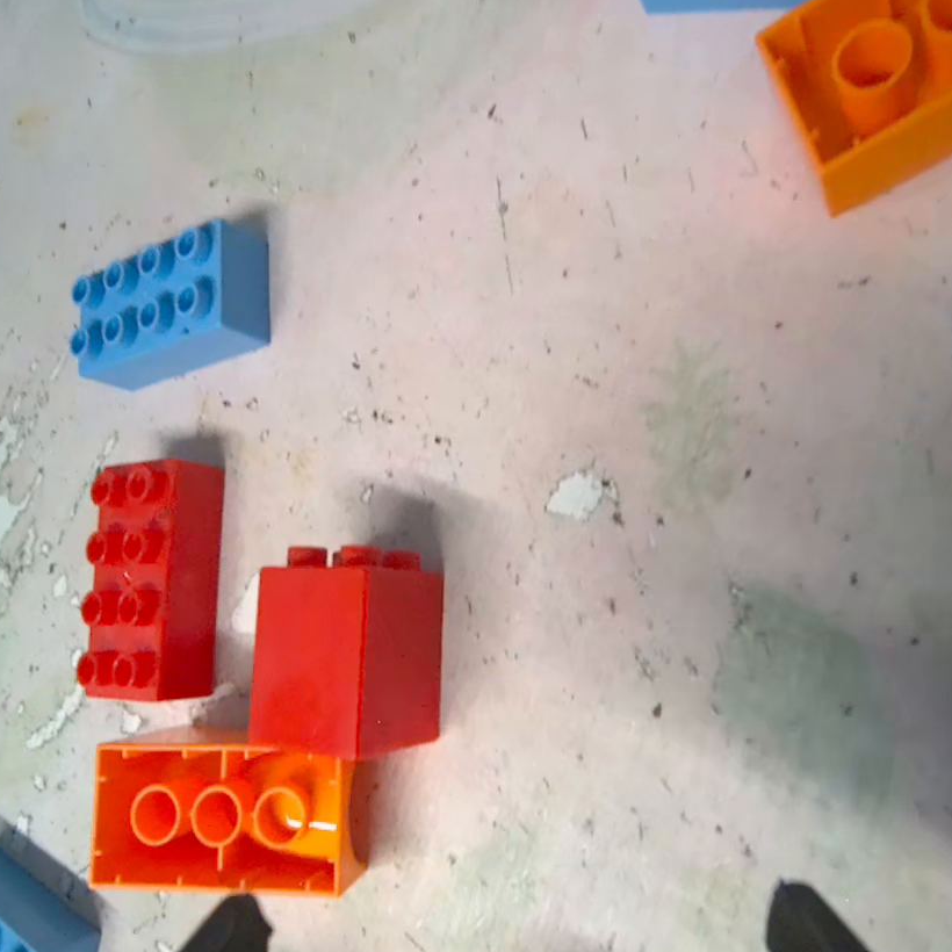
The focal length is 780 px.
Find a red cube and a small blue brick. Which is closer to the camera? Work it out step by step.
Red cube: pixel (351, 612), depth ~ 17.1 cm
Small blue brick: pixel (2, 951), depth ~ 23.4 cm
Comparison: 17.1 < 23.4
Closer to the camera: red cube
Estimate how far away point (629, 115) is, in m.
0.19
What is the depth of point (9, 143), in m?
0.33
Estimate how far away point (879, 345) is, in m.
0.16
